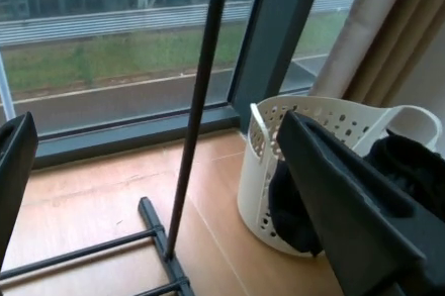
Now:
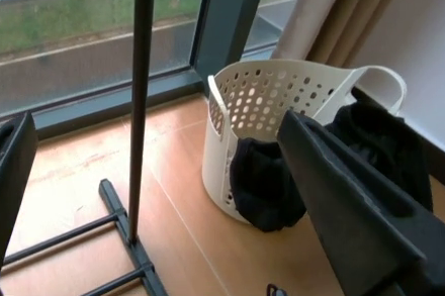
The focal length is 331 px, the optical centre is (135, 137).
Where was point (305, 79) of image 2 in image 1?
[341, 116]
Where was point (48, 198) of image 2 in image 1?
[89, 210]
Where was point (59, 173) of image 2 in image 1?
[100, 188]
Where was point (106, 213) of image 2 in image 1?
[144, 228]
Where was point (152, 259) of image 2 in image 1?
[187, 274]
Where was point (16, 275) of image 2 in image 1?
[57, 277]
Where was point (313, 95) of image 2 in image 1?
[348, 132]
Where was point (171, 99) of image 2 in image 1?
[207, 131]
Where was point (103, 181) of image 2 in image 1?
[143, 198]
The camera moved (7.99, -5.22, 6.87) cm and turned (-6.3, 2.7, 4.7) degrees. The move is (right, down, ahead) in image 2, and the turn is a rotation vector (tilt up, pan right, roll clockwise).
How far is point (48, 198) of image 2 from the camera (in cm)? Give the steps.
In image 1: (89, 210)
Lens distortion: small
With the camera's turn undone = (89, 210) rotated by (6.3, -2.7, -4.7) degrees = (79, 177)
Shift in x = 79 - 48 = 31 px
Pixels from centre = 79 - 135 = -56 px
Depth = (focal length * move right - pixels from centre * move ahead) / shift = (331 * 7.99 - (-56) * 6.87) / 31 = (2644.69 - (-384.72)) / 31 = 3029.41 / 31 = 97.7 cm
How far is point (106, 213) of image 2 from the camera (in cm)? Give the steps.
In image 1: (144, 228)
Lens distortion: small
With the camera's turn undone = (144, 228) rotated by (6.3, -2.7, -4.7) degrees = (134, 189)
Shift in x = 134 - 106 = 28 px
Pixels from centre = 134 - 135 = -1 px
Depth = (focal length * move right - pixels from centre * move ahead) / shift = (331 * 7.99 - (-1) * 6.87) / 28 = (2644.69 - (-6.87)) / 28 = 2651.56 / 28 = 94.7 cm
